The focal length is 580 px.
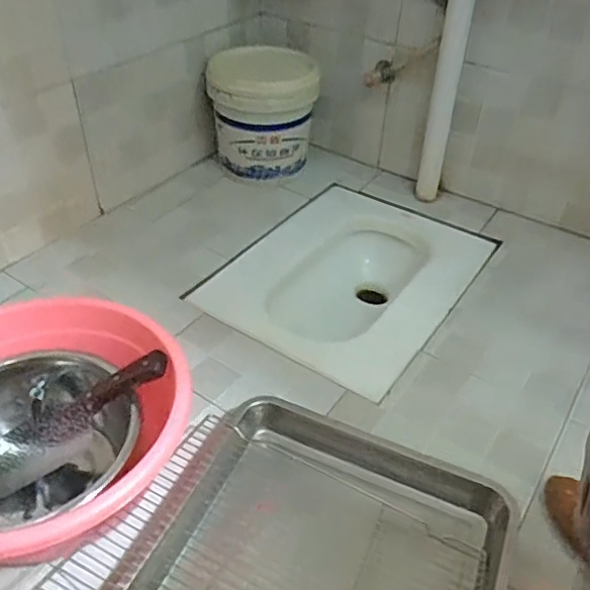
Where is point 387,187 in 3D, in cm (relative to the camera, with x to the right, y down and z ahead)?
(21.9, -25.5, 137.6)

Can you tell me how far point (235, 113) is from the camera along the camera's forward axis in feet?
4.257

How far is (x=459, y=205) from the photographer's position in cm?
135.3

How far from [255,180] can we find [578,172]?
2.362 feet

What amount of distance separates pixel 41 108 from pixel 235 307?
50.1 centimetres

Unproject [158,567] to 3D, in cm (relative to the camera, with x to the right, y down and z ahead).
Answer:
(-16.2, 32.3, 69.0)

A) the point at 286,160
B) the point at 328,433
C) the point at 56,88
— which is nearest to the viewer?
the point at 328,433

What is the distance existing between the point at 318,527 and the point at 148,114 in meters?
0.972

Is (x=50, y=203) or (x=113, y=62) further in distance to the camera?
(x=113, y=62)

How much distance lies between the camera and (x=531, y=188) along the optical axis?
1325 mm

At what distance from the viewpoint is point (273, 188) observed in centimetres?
137.9

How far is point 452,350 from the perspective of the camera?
100.1 centimetres

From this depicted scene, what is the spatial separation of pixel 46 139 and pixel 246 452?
70.8cm

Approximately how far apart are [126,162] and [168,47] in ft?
0.934

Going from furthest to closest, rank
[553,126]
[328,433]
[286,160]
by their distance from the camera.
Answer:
1. [286,160]
2. [553,126]
3. [328,433]

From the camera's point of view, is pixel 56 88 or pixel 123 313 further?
pixel 56 88

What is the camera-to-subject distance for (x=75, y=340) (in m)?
0.817

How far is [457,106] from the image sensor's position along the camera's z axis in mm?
1289

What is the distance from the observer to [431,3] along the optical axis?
1.201 metres

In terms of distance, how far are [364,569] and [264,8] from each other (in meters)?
1.386

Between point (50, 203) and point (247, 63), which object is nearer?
point (50, 203)

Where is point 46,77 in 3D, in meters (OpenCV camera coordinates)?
(-0.443, -0.389, 1.038)

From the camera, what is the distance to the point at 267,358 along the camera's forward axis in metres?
0.959
